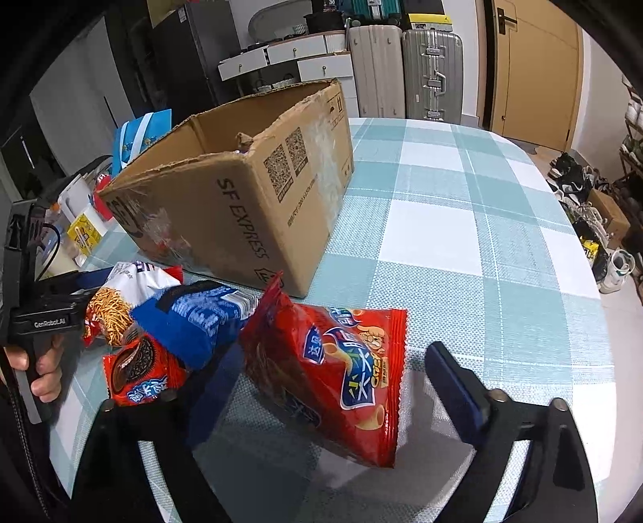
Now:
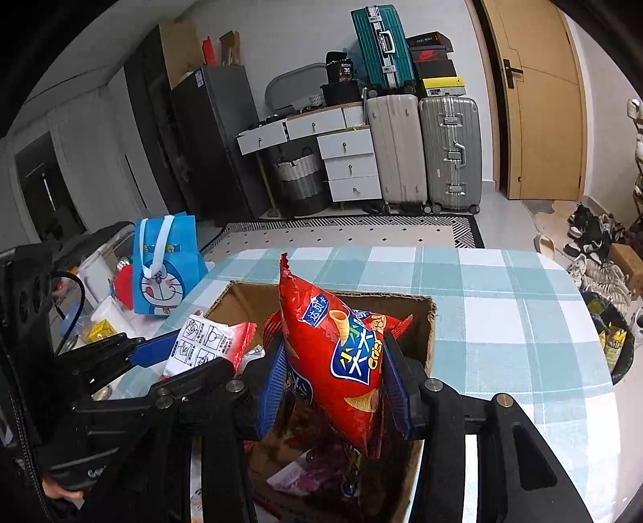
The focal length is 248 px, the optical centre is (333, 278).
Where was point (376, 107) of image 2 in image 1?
[358, 35]
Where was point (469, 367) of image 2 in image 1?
[400, 175]
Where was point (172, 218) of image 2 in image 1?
[150, 114]
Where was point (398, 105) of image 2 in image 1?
[380, 34]
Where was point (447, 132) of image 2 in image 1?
[428, 61]
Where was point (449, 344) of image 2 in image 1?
[381, 162]
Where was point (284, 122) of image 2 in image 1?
[265, 48]
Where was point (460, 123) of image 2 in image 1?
[442, 54]
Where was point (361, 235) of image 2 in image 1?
hidden
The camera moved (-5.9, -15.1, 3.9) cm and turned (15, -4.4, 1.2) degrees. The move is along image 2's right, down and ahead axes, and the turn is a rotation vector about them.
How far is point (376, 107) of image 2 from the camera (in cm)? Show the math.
Same point in image 1: (358, 35)
Lens distortion: too large to triangulate
Depth by eye: about 131.7 cm
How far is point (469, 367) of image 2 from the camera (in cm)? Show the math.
Same point in image 1: (400, 175)
Lens distortion: too large to triangulate
Depth by eye: about 23.7 cm
